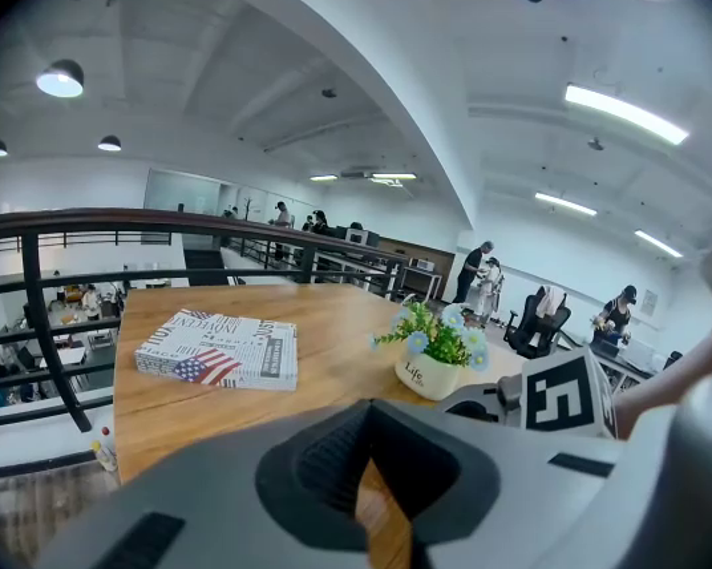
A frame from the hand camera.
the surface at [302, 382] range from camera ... 0.306 meters.
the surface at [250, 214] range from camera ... 5.479 meters.
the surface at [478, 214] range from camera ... 4.192 meters.
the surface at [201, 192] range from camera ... 4.410 meters.
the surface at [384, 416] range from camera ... 0.083 meters.
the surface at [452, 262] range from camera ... 4.720 meters.
